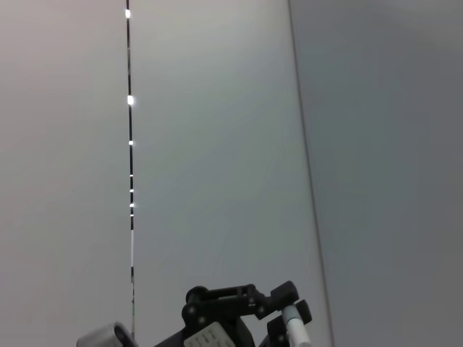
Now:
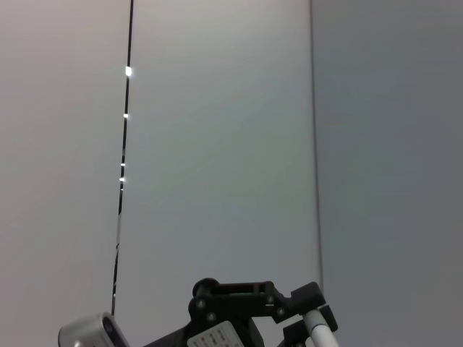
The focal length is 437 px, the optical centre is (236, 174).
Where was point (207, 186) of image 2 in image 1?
[210, 201]
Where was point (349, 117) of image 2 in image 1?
[336, 127]
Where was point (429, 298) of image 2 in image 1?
[422, 286]
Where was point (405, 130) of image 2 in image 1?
[387, 136]
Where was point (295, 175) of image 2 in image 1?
[291, 184]
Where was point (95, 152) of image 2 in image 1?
[105, 178]
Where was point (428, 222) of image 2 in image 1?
[415, 217]
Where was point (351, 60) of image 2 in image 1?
[333, 75]
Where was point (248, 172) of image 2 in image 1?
[248, 185]
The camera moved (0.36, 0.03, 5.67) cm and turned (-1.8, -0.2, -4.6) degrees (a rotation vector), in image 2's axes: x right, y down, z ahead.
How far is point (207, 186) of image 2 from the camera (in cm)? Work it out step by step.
Same point in image 1: (210, 201)
Lens distortion: small
Without the rotation = (210, 201) rotated by (1.8, 0.2, 4.6) degrees = (210, 185)
Disparity in x = 210 - 207 = 3 px, too small to triangulate
Estimated depth ≈ 74.6 cm
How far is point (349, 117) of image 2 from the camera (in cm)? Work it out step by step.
Same point in image 1: (336, 127)
Lens distortion: small
Without the rotation = (336, 127) rotated by (1.8, 0.2, 4.6) degrees = (342, 121)
Disparity in x = 342 - 349 = -7 px, too small to triangulate
Estimated depth ≈ 72.8 cm
